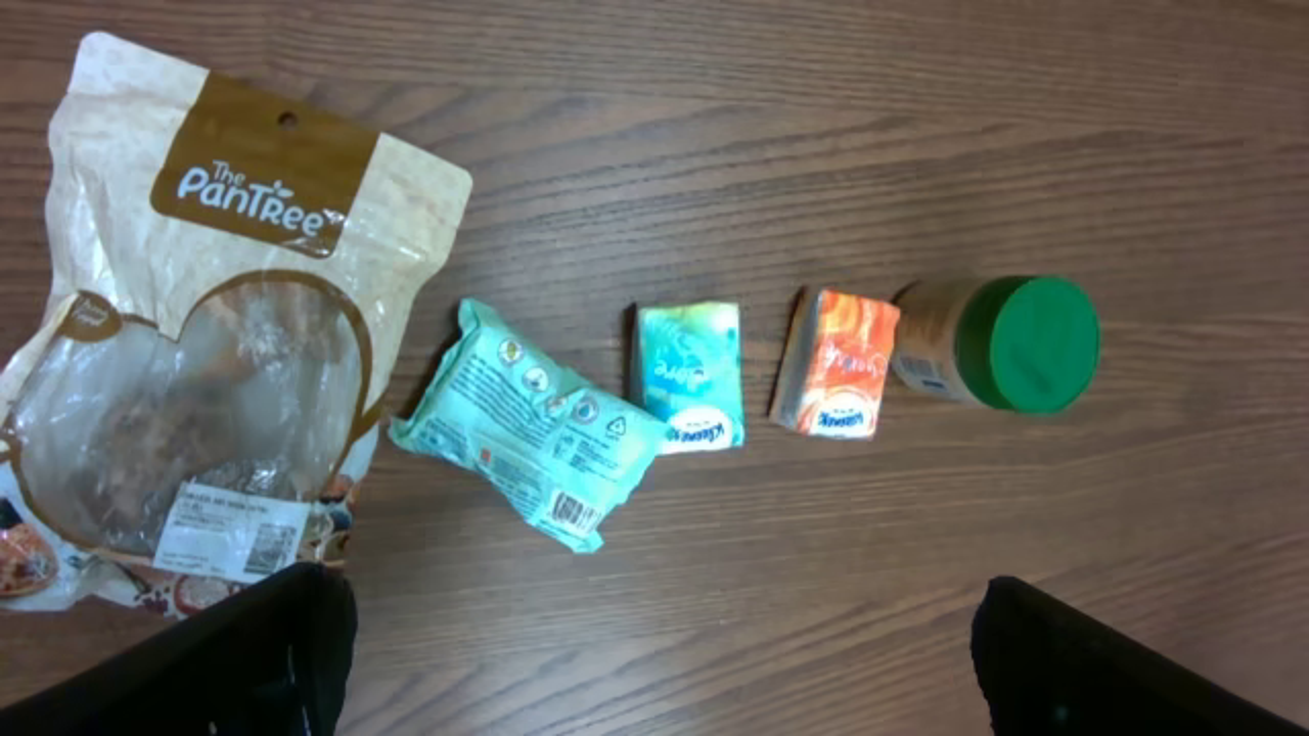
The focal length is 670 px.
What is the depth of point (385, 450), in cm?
31.7
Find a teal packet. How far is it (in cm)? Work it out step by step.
Position in the image: (516, 418)
Opposite edges: (436, 372), (633, 490)
Apparent size = sqrt((633 - 436)**2 + (490 - 372)**2) = 230 px
Real size ~ 10.9 cm
Distance = focal length * real size / apparent size = 670 * 10.9 / 230 = 31.8 cm
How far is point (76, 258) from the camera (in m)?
0.264
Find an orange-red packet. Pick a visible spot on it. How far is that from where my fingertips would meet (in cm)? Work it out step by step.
Where the fingertips would meet: pixel (649, 604), depth ~ 9.5 cm
Orange-red packet: pixel (843, 326), depth ~ 34.2 cm
Forward = object depth - fingertip depth = 34.2 - 9.5 = 24.7 cm
Right of the fingertips ~ 9.7 cm
Down from the fingertips ~ -5.6 cm
Total distance = sqrt(forward**2 + right**2 + down**2) = sqrt(24.7**2 + 9.7**2 + (-5.6)**2) = 27.1 cm
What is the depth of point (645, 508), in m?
0.355
